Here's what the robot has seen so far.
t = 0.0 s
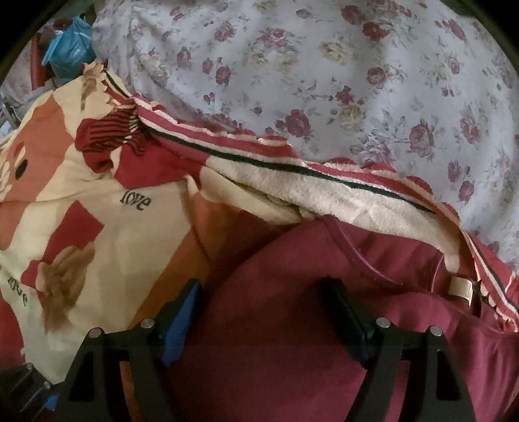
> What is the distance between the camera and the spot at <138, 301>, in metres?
Approximately 0.114 metres.
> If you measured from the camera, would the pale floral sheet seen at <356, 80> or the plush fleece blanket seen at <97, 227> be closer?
The pale floral sheet.
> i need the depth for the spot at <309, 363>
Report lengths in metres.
Approximately 0.081 metres.
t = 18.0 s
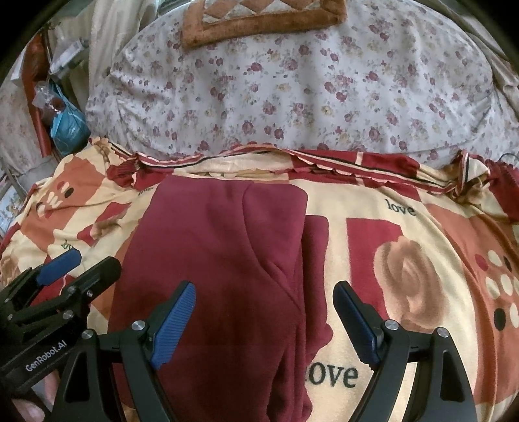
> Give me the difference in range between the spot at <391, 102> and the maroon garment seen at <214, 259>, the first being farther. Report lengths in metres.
Approximately 0.137 metres.
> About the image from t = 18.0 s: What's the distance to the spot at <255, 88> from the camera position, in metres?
Approximately 0.344 metres.
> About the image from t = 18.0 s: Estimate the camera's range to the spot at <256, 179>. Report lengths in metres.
Approximately 0.367 metres.
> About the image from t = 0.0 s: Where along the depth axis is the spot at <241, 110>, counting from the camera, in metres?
Approximately 0.169 metres.
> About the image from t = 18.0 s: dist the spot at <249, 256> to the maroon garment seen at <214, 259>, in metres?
Approximately 0.029 metres.
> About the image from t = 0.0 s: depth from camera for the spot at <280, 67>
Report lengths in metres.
Approximately 0.134 metres.
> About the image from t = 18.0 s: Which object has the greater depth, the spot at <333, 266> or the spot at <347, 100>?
The spot at <347, 100>.
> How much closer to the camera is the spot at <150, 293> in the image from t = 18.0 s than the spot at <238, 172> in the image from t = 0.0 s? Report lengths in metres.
0.038 metres.
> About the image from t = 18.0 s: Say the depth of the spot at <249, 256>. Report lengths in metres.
Approximately 0.144 metres.
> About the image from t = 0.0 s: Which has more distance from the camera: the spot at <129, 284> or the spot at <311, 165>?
The spot at <311, 165>.
